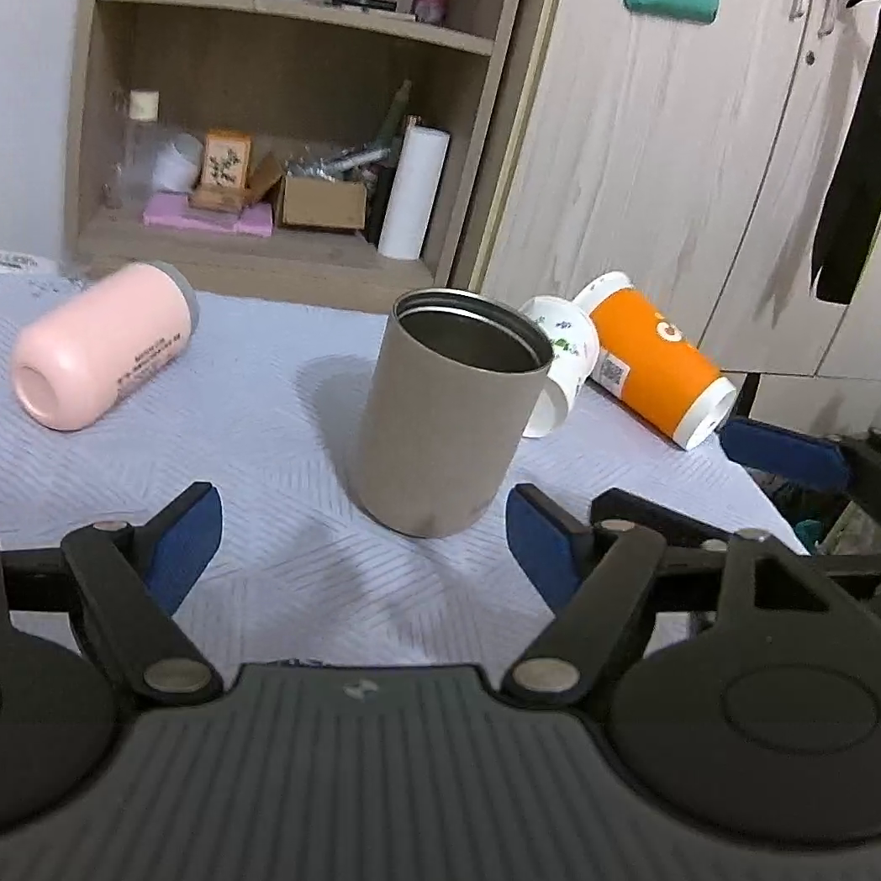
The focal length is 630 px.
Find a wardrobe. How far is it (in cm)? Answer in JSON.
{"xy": [729, 107], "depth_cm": 66.0}
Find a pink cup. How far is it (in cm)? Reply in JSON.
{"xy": [102, 355], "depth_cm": 29.5}
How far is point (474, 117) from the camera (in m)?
0.71
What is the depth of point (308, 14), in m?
0.62
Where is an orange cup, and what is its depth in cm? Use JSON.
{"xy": [657, 359], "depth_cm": 41.9}
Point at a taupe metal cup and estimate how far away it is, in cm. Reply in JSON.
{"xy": [447, 409], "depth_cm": 25.5}
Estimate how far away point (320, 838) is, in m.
0.04
